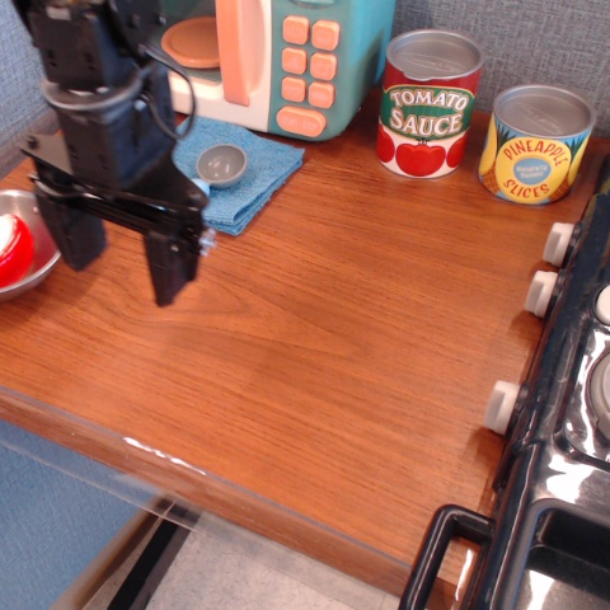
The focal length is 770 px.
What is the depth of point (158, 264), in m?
0.35
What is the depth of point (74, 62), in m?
0.30
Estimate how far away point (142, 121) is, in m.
0.34
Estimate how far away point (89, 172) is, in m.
0.34
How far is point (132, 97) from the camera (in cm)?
31.6
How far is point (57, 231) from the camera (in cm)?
38.1
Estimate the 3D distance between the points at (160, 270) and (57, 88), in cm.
9.0
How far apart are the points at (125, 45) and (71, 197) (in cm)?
9.4
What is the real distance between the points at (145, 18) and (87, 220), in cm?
11.6
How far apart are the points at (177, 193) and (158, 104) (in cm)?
4.2
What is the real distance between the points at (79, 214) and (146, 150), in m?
0.06
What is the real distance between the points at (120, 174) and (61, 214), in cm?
5.3
